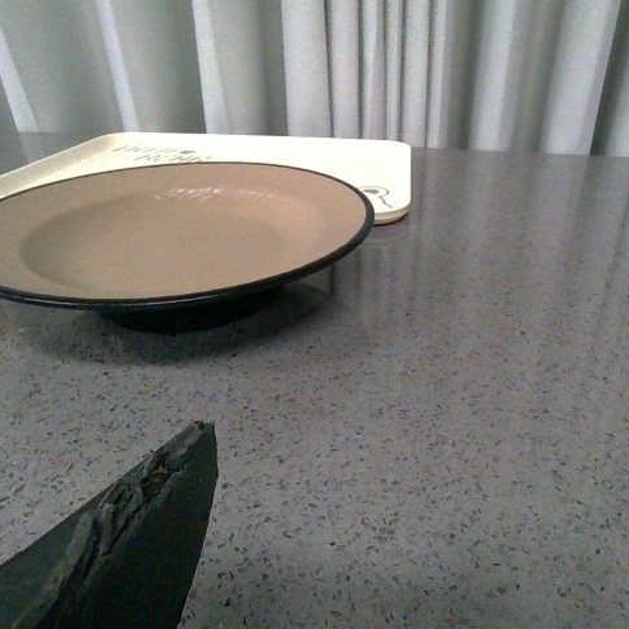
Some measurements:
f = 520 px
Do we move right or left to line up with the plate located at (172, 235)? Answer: left
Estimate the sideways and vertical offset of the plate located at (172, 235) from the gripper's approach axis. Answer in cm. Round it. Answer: left: 14 centimeters and down: 5 centimeters
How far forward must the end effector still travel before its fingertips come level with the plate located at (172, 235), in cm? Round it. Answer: about 24 centimeters
